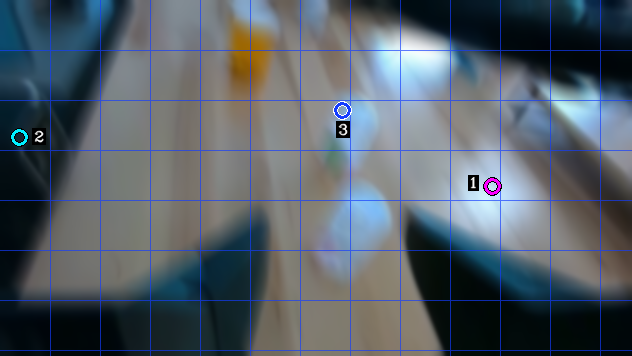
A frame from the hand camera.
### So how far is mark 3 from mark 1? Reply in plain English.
Going straight from mark 3 to mark 1 covers 20.2 cm.

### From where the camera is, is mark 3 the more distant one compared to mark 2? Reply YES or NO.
YES

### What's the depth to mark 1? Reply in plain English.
Judging by eye, mark 1 is 34.7 cm from the camera.

